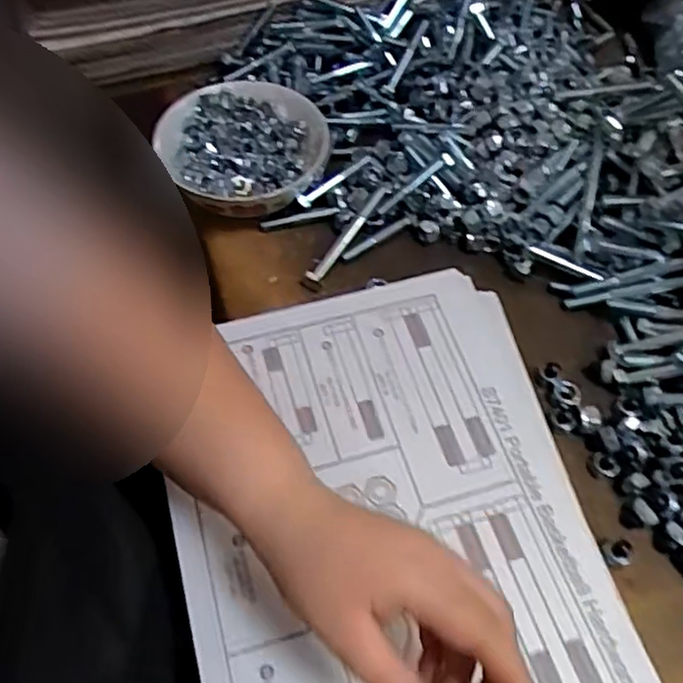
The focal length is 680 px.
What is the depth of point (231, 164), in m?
0.511
